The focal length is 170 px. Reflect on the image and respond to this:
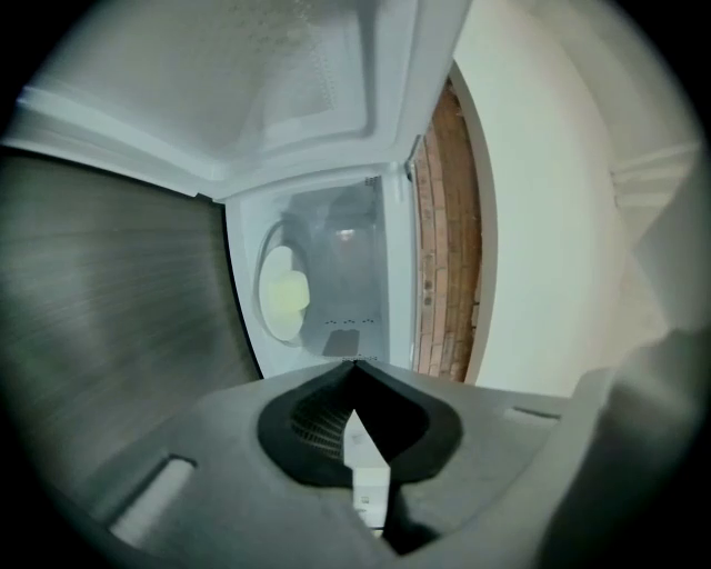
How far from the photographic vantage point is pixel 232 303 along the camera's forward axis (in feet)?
0.67

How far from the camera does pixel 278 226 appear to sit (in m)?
0.26

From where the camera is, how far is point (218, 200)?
167mm

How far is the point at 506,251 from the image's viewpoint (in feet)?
1.66

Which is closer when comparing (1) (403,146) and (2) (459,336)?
(1) (403,146)

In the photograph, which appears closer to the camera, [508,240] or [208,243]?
[208,243]

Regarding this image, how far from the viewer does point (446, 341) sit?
29.30 inches

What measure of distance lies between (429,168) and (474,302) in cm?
63.4

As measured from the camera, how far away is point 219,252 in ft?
0.62

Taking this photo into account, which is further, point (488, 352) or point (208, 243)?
point (488, 352)

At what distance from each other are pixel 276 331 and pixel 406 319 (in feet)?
0.59

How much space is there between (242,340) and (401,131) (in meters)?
0.31

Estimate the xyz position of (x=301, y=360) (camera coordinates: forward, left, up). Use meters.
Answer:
(0.288, 0.101, -0.145)

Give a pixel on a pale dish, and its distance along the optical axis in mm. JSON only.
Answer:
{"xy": [282, 295], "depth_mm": 243}

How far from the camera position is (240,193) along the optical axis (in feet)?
0.56

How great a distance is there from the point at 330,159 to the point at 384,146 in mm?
54

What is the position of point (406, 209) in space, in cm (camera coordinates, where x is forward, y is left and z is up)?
(17.0, -5.4, 8.0)

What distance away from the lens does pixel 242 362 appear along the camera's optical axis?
20.7 centimetres
